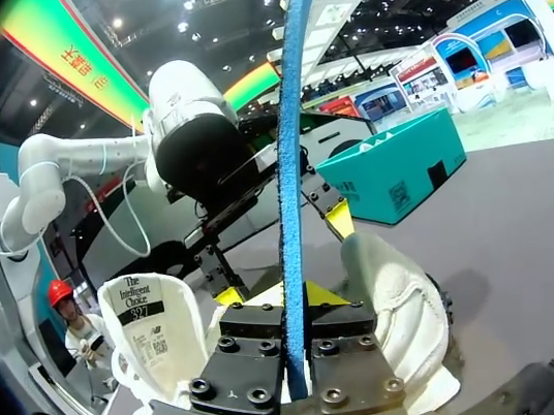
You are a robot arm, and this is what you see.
Which of the surface at (232,139) and the blue underside near (294,152) is at the front, depth-wise?
1: the surface at (232,139) 2: the blue underside near (294,152)
2

How far from the blue underside near (294,152) is the surface at (232,139)?
0.1 metres

Depth estimate for the surface at (391,83), please.
1: 3.3 metres 2: 10.2 metres 3: 5.8 metres 4: 18.0 metres
3

